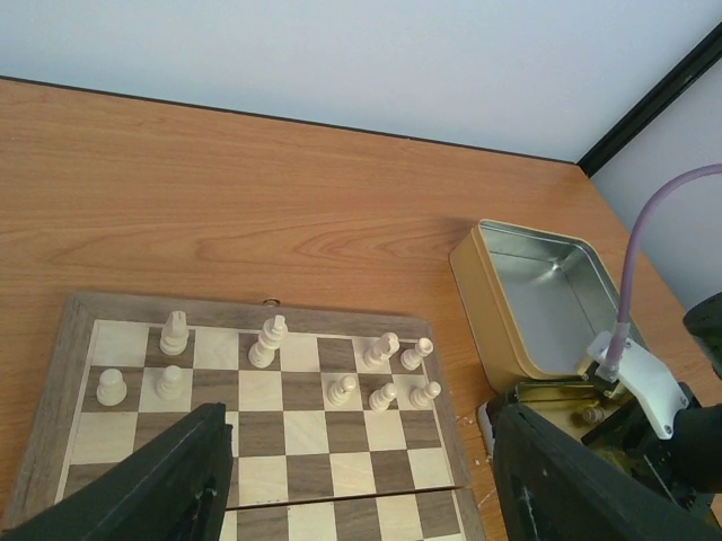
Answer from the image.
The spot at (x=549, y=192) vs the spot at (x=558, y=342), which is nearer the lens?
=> The spot at (x=558, y=342).
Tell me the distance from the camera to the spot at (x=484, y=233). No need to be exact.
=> 0.50 meters.
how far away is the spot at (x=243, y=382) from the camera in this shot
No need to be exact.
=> 0.31 meters.
